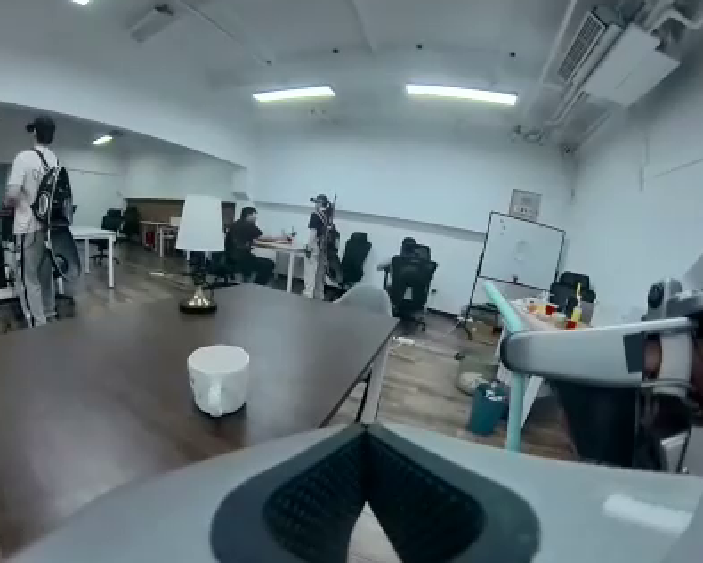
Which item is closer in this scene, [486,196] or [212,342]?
[212,342]

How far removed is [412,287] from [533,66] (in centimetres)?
297.5

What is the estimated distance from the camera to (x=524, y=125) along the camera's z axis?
3108mm

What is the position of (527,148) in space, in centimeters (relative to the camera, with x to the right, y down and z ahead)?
(266.0, -204.7, 340.7)

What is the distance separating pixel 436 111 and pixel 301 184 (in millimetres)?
2531

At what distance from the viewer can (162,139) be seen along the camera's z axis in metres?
3.32

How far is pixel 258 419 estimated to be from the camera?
1.297ft

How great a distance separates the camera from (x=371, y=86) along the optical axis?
3.37 m

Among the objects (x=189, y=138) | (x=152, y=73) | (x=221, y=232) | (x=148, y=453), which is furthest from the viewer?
(x=189, y=138)

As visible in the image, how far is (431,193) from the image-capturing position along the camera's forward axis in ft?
12.92

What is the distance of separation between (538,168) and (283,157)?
428.3 centimetres

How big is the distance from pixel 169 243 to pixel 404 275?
530.9 centimetres

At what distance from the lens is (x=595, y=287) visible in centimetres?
228.0

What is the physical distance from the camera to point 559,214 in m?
3.39

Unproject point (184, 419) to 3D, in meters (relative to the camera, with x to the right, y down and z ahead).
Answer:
(-0.264, 0.215, 0.355)

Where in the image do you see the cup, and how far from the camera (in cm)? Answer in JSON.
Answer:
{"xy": [219, 378], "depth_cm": 36.3}

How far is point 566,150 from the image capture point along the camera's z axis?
3219 mm
